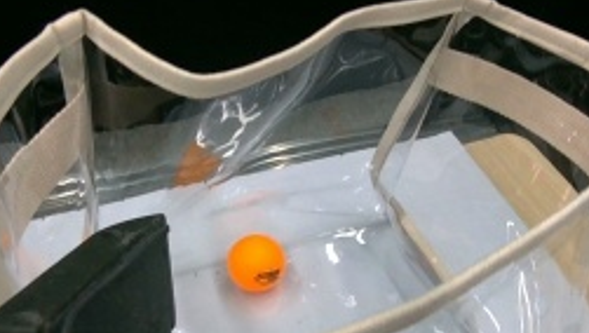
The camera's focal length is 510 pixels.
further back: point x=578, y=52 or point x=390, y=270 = point x=390, y=270
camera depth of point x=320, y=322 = 35 centimeters
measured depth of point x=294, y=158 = 46 centimeters
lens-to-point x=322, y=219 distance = 42 centimeters
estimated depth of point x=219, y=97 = 22 centimeters
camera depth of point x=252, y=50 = 114 centimeters
